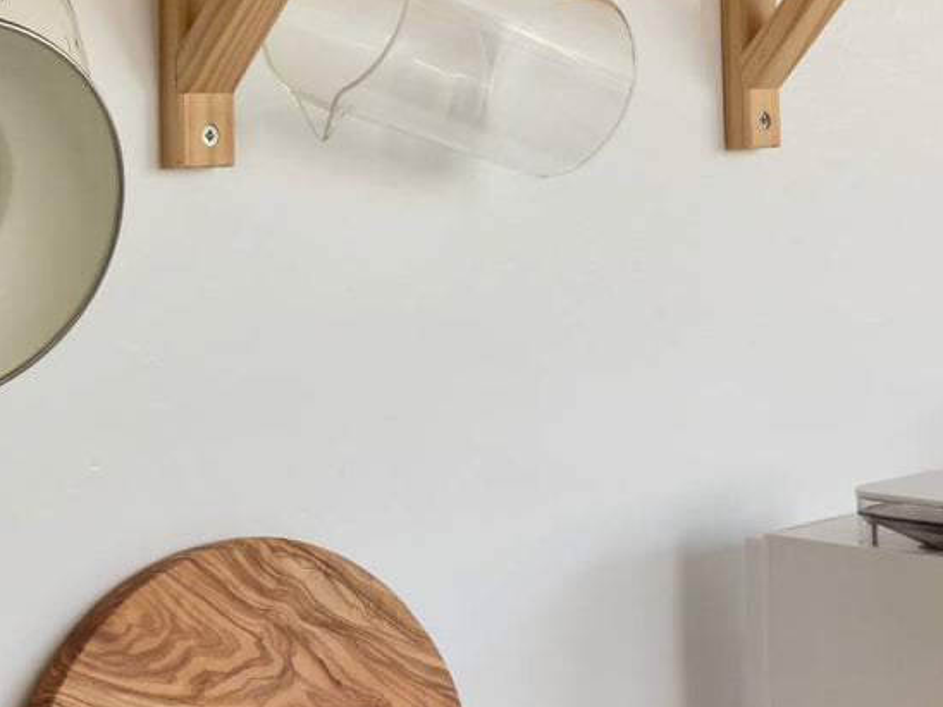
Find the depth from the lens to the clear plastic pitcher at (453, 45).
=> That's 61.5 in.
